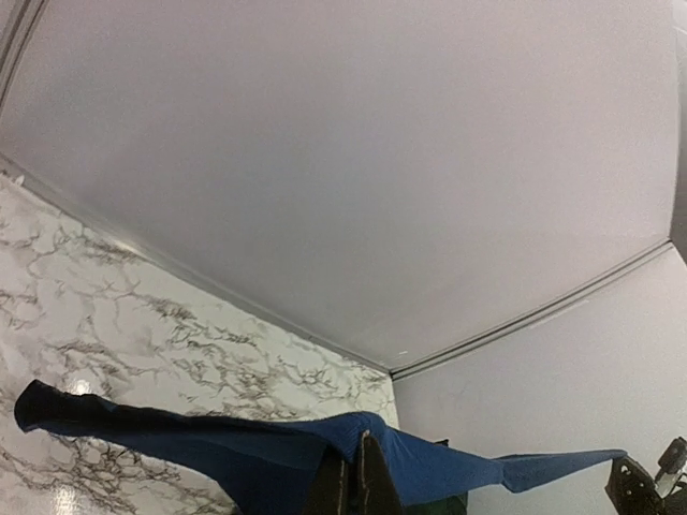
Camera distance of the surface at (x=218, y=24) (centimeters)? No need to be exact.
~33 cm
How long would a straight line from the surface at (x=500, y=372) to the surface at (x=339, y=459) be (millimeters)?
~997 mm
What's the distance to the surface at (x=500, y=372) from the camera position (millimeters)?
~939 mm
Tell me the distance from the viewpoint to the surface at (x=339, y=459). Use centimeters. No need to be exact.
~8 cm
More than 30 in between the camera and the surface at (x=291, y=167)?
no
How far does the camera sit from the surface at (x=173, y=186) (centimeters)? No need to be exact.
~49 cm
